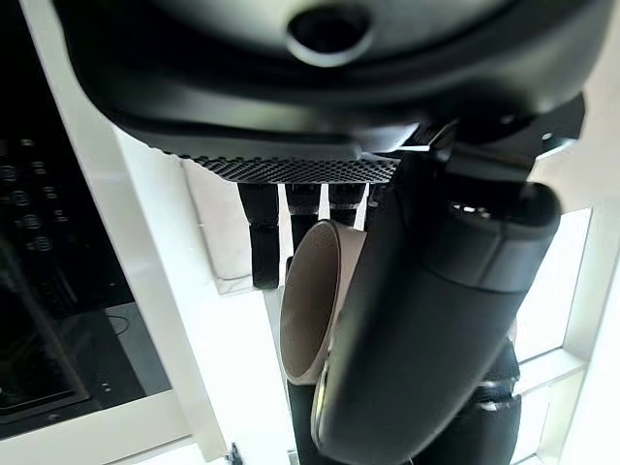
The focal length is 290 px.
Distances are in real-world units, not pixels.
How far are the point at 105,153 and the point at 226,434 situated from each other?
1.285 ft

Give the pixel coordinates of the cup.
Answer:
(307,309)

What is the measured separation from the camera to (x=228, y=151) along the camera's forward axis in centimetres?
6.6

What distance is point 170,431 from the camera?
0.429 m

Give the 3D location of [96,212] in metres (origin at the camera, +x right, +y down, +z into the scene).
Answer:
(-0.243, -0.033, 0.313)

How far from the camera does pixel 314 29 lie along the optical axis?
0.140 feet

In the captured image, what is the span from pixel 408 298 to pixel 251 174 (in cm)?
6.6

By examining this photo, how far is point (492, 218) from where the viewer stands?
0.169ft

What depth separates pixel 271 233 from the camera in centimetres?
16.2

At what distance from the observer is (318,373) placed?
116 mm

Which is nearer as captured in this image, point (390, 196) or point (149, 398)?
point (390, 196)

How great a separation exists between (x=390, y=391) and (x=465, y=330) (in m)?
0.025

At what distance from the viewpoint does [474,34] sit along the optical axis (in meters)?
0.042

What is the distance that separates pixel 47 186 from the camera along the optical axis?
295mm

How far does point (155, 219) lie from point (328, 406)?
30.4 centimetres

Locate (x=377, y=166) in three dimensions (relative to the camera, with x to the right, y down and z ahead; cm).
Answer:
(1.7, -2.5, 9.6)

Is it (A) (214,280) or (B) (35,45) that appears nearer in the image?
(B) (35,45)

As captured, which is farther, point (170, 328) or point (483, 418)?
point (170, 328)
